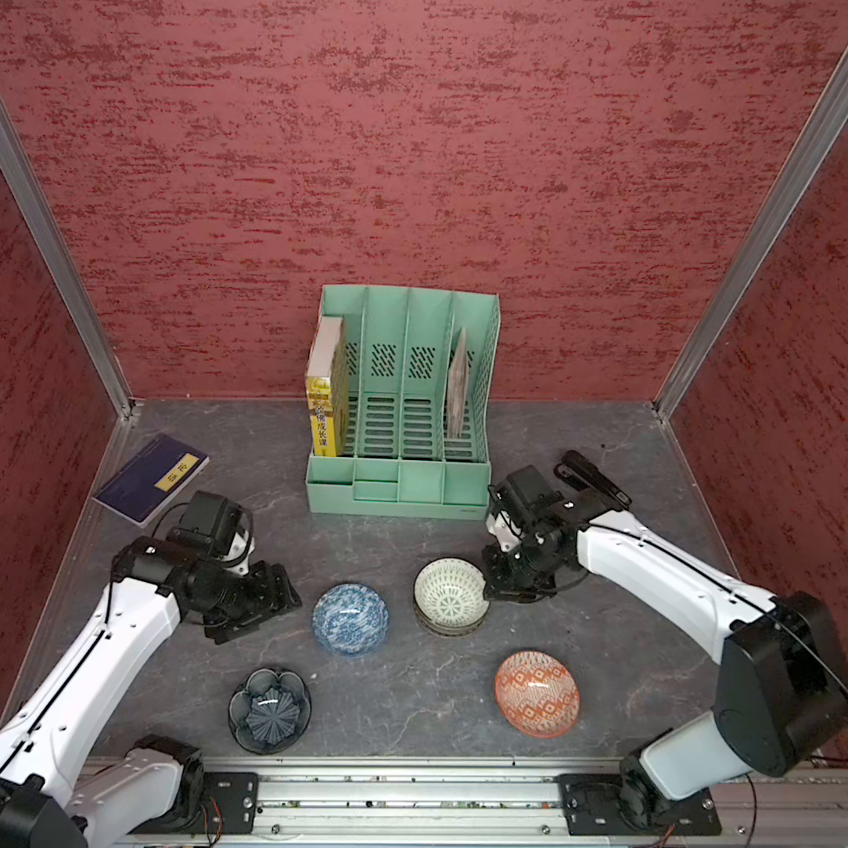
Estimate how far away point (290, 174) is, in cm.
89.1
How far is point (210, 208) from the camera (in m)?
0.94
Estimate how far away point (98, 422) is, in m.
1.18
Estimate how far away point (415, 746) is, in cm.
80.4
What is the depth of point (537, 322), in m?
1.11
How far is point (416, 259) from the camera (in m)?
1.01
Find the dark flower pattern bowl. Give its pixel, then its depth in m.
(269, 710), 0.823 m
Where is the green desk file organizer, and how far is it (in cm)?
(419, 362), 118.2 cm
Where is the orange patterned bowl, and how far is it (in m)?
(538, 695), 0.840 m
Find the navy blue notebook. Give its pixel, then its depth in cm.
(146, 480), 109.2 cm
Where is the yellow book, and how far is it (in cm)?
(326, 371), 90.2 cm
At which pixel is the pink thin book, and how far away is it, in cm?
(458, 368), 103.0 cm
